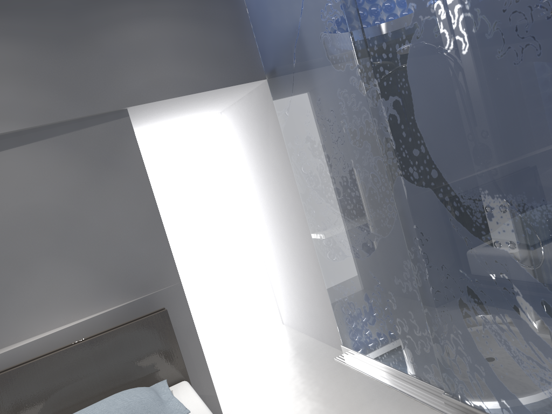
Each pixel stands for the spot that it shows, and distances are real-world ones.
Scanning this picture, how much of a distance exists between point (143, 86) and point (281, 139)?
38.9 inches

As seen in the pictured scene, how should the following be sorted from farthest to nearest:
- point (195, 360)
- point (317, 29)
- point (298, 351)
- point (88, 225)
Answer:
point (298, 351) → point (195, 360) → point (88, 225) → point (317, 29)

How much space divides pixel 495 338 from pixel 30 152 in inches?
98.9

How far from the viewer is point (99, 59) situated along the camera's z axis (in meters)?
2.77

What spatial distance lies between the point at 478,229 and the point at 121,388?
1.98 metres

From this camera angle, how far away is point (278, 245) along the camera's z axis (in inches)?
155

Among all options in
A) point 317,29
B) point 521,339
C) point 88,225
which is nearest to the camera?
point 521,339

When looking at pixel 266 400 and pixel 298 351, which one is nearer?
pixel 266 400

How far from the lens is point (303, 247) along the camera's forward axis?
3.52m

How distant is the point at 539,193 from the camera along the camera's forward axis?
1628 mm

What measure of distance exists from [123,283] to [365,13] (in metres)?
1.97

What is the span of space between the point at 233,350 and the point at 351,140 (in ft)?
7.73

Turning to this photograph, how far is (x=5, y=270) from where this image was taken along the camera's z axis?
2.57 meters

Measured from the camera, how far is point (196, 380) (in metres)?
2.96

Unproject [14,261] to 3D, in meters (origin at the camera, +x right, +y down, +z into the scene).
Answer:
(-1.42, 0.29, 2.59)

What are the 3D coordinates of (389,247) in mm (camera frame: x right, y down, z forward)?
(601, 216, 2532)

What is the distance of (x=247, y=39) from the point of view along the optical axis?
3180 millimetres

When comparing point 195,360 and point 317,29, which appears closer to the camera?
point 317,29

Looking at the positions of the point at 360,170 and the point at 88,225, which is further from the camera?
the point at 88,225

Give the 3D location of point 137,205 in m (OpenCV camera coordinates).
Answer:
(-0.83, -0.01, 2.86)

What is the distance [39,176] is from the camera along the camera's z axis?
2.65 meters

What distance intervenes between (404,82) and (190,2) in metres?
1.65

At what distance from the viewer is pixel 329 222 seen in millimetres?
3022
